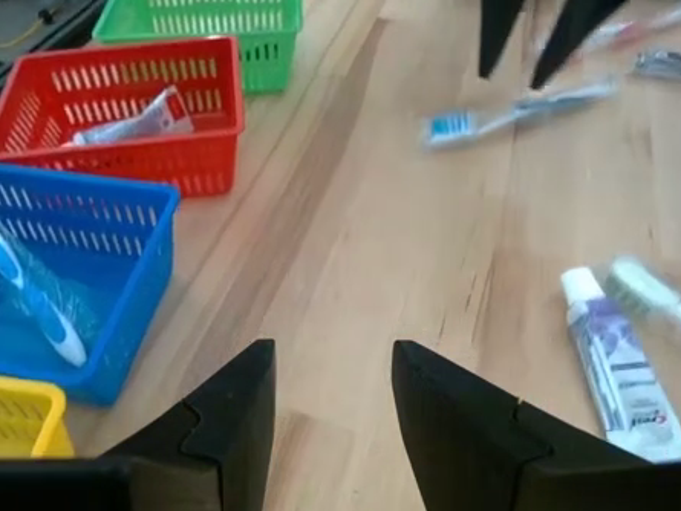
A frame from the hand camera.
the white toothpaste tube near (x=640, y=419) lateral offset from jaws	15 cm to the right
approach-axis distance from the gripper tips to the white toothpaste tube near (x=640, y=419)	9 cm
